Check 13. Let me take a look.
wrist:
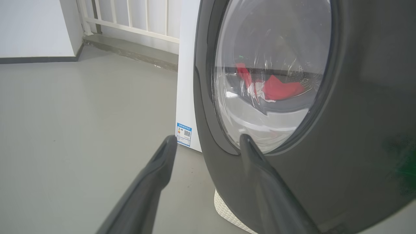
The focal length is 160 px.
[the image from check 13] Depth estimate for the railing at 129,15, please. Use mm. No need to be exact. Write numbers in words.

One thousand two hundred eighty-four millimetres

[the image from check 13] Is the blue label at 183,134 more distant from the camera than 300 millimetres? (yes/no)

Yes

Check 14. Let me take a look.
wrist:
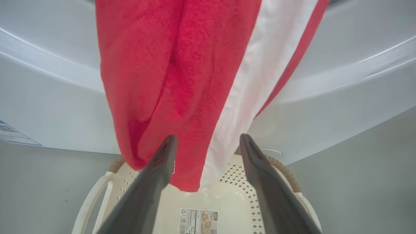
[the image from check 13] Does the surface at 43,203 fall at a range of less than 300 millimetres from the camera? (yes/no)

No

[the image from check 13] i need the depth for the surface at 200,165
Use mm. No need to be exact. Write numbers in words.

Six hundred seventy-eight millimetres

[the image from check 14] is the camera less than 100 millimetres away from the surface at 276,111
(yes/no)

No

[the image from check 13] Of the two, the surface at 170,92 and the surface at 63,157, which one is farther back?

The surface at 170,92

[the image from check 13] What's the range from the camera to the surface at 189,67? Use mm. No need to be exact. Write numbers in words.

Four hundred ninety-one millimetres

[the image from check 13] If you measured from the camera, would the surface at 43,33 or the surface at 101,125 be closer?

The surface at 101,125

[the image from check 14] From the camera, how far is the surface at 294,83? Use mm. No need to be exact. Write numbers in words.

One hundred sixty-one millimetres

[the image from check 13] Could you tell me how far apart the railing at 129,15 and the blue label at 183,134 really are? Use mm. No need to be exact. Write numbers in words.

One thousand two hundred seventy millimetres

